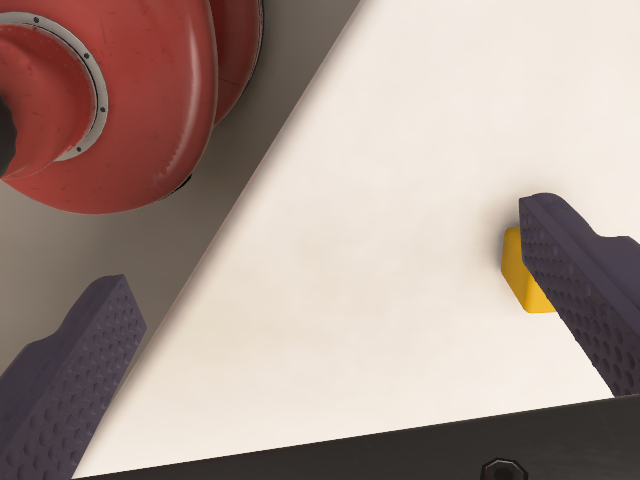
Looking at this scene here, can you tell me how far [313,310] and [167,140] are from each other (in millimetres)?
347

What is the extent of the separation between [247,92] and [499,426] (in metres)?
1.052

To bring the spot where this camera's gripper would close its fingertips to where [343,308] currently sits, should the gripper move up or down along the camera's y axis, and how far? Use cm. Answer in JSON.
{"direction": "down", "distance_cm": 4.3}

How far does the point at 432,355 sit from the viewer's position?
0.416 meters

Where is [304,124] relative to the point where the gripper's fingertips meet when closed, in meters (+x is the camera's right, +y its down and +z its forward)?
(-0.010, -0.080, 0.185)

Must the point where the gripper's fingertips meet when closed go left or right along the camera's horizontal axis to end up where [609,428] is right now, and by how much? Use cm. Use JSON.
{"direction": "right", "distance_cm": 3.1}

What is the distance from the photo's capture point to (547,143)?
34.2 cm

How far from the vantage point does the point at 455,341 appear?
1.347 ft

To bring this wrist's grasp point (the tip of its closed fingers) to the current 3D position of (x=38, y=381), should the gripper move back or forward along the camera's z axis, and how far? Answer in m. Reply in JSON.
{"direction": "back", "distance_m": 0.039}

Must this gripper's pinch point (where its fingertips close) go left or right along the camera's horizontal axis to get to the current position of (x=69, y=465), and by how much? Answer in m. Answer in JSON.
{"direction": "left", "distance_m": 0.053}

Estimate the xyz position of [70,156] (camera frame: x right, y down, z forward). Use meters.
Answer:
(-0.299, -0.100, 0.643)

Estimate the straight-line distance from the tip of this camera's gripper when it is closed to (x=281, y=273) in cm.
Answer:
23.3

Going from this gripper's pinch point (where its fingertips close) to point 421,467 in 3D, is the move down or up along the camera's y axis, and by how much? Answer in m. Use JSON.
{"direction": "down", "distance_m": 0.017}

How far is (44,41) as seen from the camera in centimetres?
54.8

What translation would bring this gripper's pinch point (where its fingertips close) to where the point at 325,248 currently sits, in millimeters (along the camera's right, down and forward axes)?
(4, -2, 222)

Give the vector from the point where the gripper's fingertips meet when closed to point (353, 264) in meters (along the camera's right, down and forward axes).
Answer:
(0.024, 0.010, 0.228)

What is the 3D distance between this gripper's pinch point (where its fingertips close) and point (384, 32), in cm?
20.8

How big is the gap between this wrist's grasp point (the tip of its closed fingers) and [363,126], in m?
0.202

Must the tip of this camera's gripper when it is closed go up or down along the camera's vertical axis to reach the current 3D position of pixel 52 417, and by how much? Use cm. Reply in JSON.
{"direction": "down", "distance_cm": 2.9}
